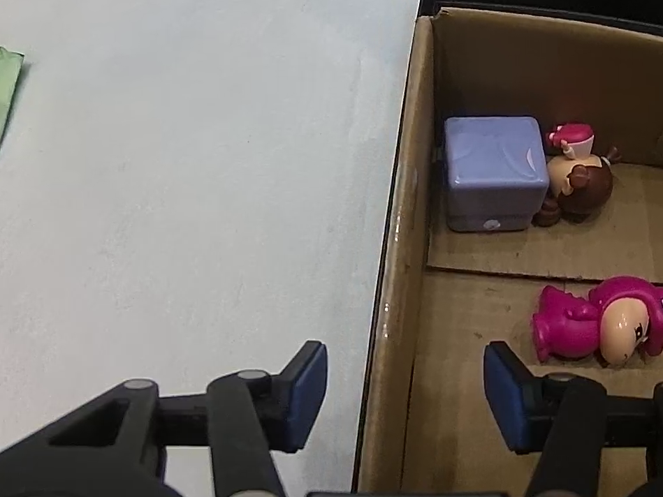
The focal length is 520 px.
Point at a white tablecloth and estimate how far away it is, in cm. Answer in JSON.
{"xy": [168, 113], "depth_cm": 30.2}
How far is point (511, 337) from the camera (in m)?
0.233
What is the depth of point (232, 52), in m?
0.319
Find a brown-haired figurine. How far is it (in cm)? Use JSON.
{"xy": [580, 176], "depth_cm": 22.3}
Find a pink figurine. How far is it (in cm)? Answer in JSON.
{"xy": [608, 322], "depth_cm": 20.6}
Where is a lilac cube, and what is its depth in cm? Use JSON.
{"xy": [492, 172], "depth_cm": 21.4}
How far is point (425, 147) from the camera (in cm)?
19.6
